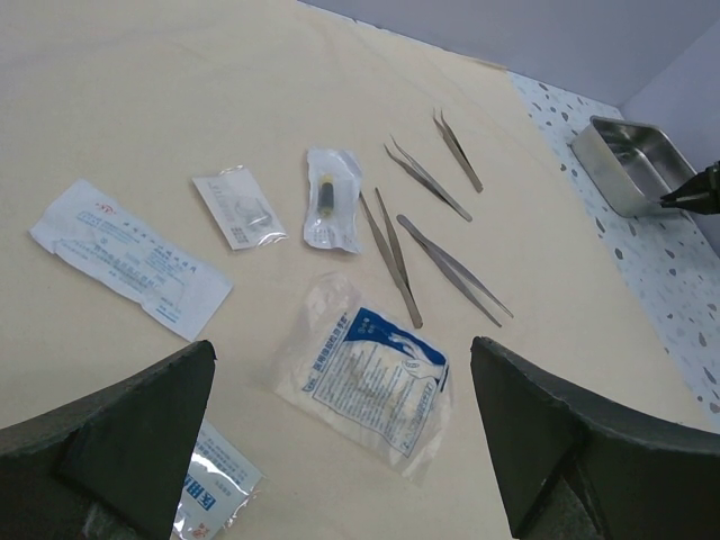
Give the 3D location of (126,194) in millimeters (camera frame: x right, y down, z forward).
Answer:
(-161, -53, 291)

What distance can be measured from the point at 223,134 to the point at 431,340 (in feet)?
0.775

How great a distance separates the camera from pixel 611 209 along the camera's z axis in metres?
0.610

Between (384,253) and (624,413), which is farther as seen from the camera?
(384,253)

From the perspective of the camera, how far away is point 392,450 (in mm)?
283

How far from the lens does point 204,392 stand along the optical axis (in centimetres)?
13.8

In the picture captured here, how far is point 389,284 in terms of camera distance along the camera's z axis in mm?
355

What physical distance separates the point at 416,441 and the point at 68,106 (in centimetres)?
33.5

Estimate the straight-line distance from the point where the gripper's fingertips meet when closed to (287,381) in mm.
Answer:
141

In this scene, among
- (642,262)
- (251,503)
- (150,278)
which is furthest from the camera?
(642,262)

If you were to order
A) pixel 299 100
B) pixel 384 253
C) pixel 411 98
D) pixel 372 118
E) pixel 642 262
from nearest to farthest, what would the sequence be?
pixel 384 253 → pixel 299 100 → pixel 372 118 → pixel 411 98 → pixel 642 262

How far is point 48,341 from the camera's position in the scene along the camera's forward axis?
0.229 m

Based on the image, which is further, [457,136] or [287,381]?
[457,136]

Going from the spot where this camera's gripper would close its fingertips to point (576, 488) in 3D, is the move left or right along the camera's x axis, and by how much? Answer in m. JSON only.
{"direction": "right", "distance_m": 0.046}

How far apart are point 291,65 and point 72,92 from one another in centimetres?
20.4

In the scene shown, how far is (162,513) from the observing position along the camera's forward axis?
0.108 meters

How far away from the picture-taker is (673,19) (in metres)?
0.685

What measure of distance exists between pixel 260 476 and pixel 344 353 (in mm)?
93

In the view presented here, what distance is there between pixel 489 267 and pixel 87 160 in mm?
340

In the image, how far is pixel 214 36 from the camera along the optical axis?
41.2 centimetres

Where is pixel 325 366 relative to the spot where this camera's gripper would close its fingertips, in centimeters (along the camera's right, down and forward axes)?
(-1.9, 3.7, 14.3)

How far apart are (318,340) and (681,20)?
0.799 m

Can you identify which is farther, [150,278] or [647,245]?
[647,245]

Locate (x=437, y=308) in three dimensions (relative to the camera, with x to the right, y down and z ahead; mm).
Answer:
(58, 29, 365)

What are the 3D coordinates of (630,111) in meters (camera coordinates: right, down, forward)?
(0.504, -0.309, 0.830)

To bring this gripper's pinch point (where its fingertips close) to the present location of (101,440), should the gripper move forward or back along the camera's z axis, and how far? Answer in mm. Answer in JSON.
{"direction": "back", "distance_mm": 66}

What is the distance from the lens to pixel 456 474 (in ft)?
0.972
